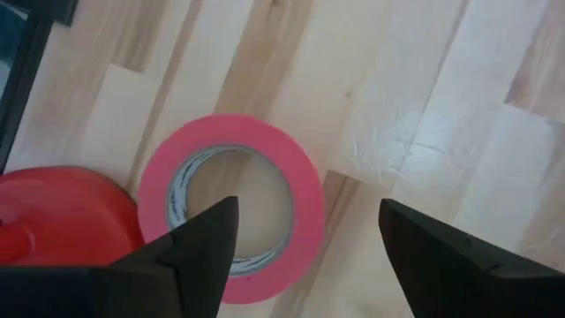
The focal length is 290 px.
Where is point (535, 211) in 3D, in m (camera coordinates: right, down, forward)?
(0.150, 0.030, 0.168)

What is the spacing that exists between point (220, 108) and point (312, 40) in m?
0.072

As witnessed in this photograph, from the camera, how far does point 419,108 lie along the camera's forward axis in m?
0.172

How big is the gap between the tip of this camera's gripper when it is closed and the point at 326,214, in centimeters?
7.3

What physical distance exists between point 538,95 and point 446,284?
16.3cm

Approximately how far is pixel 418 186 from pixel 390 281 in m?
0.061

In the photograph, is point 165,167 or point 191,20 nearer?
point 165,167

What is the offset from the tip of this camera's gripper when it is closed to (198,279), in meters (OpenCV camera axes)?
(-0.031, 0.010, -0.040)

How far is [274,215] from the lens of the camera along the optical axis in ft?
0.595

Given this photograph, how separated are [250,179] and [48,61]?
0.161 metres

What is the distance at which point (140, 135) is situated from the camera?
0.617ft

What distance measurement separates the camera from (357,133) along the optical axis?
176 millimetres

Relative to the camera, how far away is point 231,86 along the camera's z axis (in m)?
0.182

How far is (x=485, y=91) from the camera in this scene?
0.169 metres

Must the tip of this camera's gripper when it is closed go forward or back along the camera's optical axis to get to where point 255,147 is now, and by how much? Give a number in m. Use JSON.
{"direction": "forward", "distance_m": 0.048}

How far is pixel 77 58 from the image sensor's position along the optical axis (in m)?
0.191

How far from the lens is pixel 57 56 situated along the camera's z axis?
19.2 cm

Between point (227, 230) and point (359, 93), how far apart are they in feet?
0.408

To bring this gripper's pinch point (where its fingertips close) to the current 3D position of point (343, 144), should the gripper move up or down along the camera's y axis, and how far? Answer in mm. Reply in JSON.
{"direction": "up", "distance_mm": 29}

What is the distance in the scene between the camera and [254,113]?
181 millimetres

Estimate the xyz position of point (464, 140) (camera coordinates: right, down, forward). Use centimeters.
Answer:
(10.9, -1.2, 17.0)

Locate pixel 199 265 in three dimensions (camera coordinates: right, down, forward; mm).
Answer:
(-20, 26, 70)

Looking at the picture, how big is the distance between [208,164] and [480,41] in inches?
7.15
